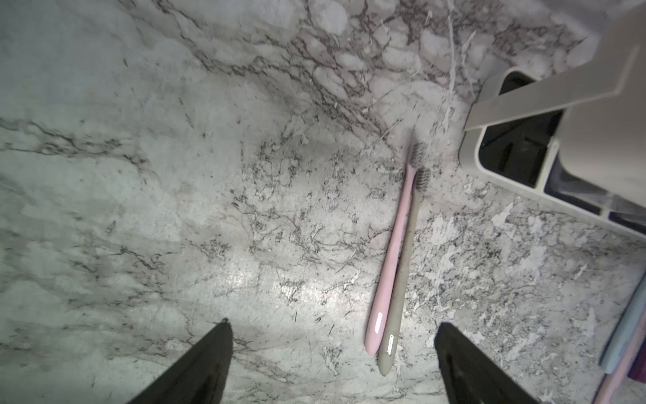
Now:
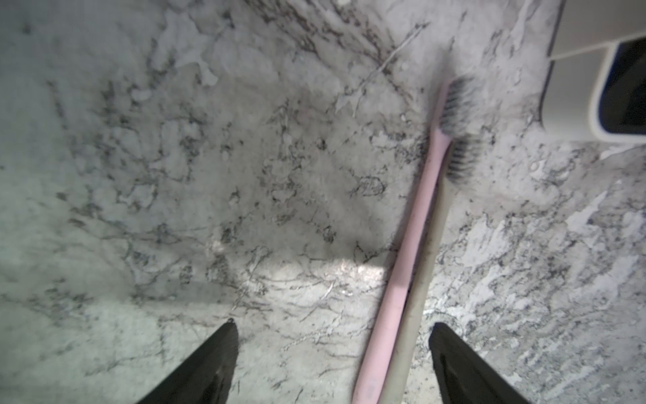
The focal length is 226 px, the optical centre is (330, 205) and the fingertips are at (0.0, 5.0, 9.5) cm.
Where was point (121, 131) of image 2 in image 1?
[264, 162]
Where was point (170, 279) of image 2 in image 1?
[270, 238]
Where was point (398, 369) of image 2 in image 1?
[394, 310]
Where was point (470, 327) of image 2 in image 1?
[441, 289]
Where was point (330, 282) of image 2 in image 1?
[354, 248]
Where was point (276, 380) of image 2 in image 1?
[318, 315]
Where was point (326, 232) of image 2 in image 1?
[353, 217]
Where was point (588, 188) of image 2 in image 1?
[500, 200]
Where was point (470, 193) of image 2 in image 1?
[431, 199]
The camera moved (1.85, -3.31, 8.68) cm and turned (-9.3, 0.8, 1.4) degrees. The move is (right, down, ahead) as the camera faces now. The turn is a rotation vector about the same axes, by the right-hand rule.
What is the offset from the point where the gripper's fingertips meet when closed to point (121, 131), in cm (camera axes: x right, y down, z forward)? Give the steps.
In image 1: (264, 162)
Lens distortion: small
Without the rotation = (264, 162) rotated by (9.3, -0.8, -1.4) degrees = (256, 124)
Disparity in x = 256 - 121 = 135 px
Pixels from centre = 256 - 330 = -74 px
Depth = (focal length · move right - pixels from centre · move ahead) / disparity = (226 · 1.85 - (-74) · 8.68) / 135 = (418.1 - (-642.32)) / 135 = 1060.42 / 135 = 7.9 cm
Right of the camera ≈ -7.3 cm
Down from the camera ≈ -2.4 cm
From the fingertips = (right, down, depth) - fingertips = (-7.3, -2.4, 7.9) - (0.0, 5.0, 9.5) = (-7.3, -7.4, -1.6) cm
Between the fingers? no
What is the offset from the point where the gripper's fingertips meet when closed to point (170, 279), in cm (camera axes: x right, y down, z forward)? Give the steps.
In image 1: (270, 238)
Lens distortion: small
Without the rotation = (270, 238) rotated by (9.3, -0.8, -1.4) degrees = (268, 203)
Disparity in x = 268 - 170 = 98 px
Pixels from centre = 268 - 330 = -62 px
Depth = (focal length · move right - pixels from centre · move ahead) / disparity = (226 · 1.85 - (-62) · 8.68) / 98 = (418.1 - (-538.16)) / 98 = 956.26 / 98 = 9.8 cm
Right of the camera ≈ -6.9 cm
Down from the camera ≈ 3.0 cm
From the fingertips = (right, down, depth) - fingertips = (-6.9, 3.0, 9.8) - (0.0, 5.0, 9.5) = (-6.9, -2.0, 0.3) cm
Between the fingers? no
